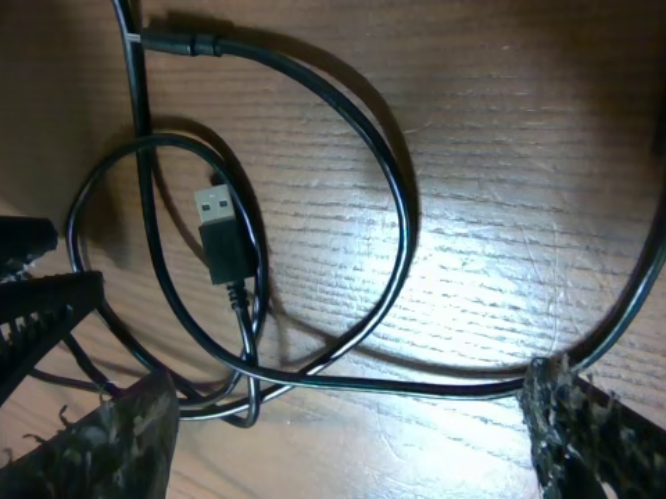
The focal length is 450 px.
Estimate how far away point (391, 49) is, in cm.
11.7
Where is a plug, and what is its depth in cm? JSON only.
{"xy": [229, 254], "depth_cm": 15.7}
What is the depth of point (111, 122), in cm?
16.4
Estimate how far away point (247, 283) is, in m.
0.167
